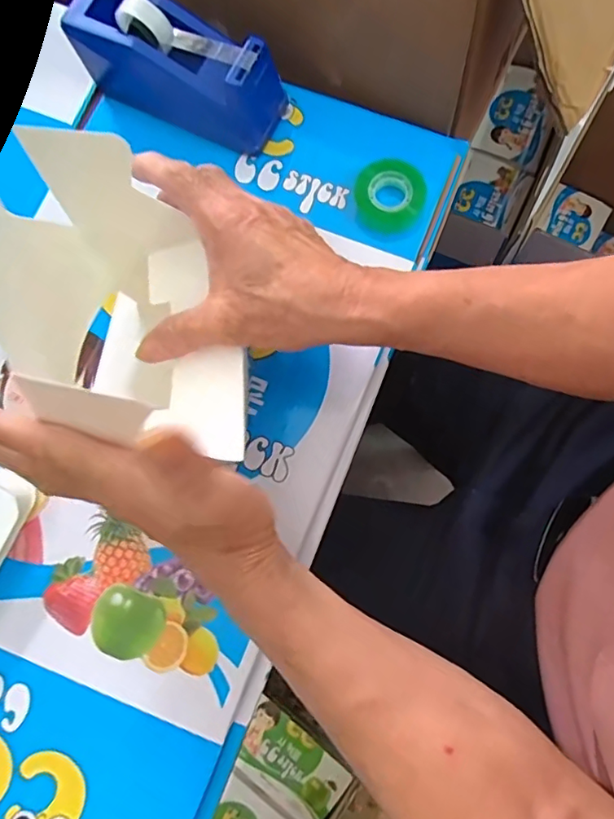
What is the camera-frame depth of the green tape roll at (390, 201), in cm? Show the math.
Edge pixels: (389, 158), (389, 235)
Physical size across the view ~ 6.0 cm
Size in pixels = 235 - 158 = 77 px
Focal length ~ 540 px
Depth = focal length * physical size / size in pixels = 540 * 6.0 / 77 = 42.1 cm
